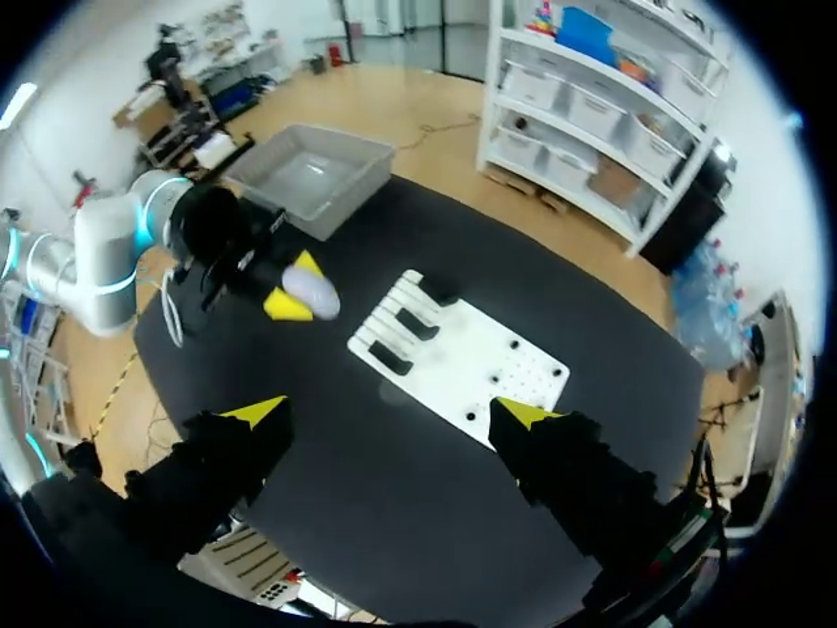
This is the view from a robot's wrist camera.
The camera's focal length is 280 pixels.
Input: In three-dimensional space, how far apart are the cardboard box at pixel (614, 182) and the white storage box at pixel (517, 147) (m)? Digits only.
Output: 0.633
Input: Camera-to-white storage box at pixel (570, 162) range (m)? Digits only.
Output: 1.147
